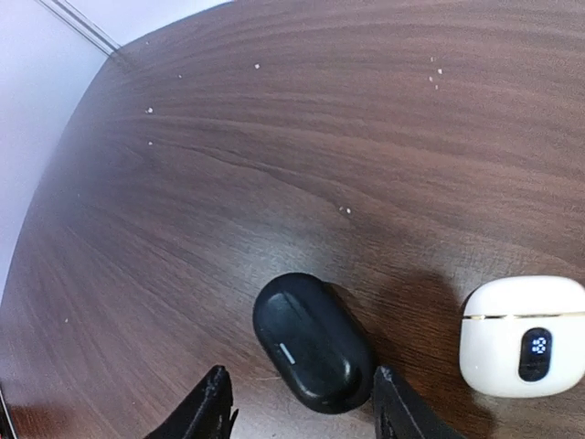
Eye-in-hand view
### How far does the hand need to go straight ahead to be even with the closed black charging case at (x=313, y=341)?
roughly 2.2 cm

### The closed white charging case at (x=523, y=335) is how far from the camera?
roughly 8.0 cm

### the move, not forward, that aims the claw at the closed white charging case at (x=523, y=335)?
right: 7.4 cm; up: 1.9 cm

### By how much, and which way, is the closed black charging case at (x=313, y=341) off to the side of the gripper?
right: 0.5 cm

